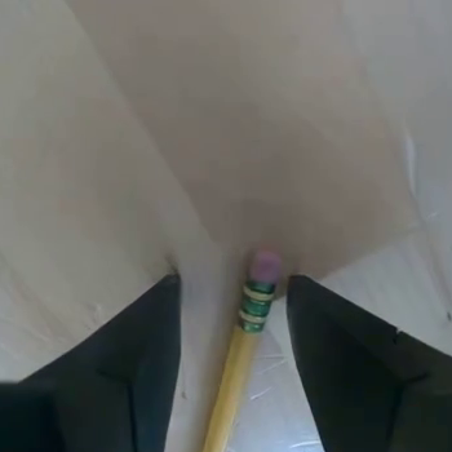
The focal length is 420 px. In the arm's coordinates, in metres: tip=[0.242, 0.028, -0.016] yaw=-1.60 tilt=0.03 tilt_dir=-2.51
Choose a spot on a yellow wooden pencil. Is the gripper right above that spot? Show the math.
Yellow wooden pencil: at (240, 368)
Where the gripper would land: (238, 296)
Error right in the image ≈ 0.001 m
Error up in the image ≈ -0.018 m
Image right, in the arm's axes = (cos(yaw), sin(yaw)) = (cos(-1.60), sin(-1.60)) = (-0.029, -1.000)
Image up, in the arm's axes = (-sin(yaw), cos(yaw)) = (1.000, -0.029)
Move = error right × image right + error up × image up = 0.001 × (-0.029, -1.000) + (-0.018) × (1.000, -0.029) = (-0.018, 0.000) m
Goal = tip + move = (0.242, 0.028) + (-0.018, 0.000) = (0.224, 0.028) m
Distance to move = √((-0.018)² + 0.000²) = 0.018 m
Lined up (within 0.02 m)? 0.018 < 0.02, so yes
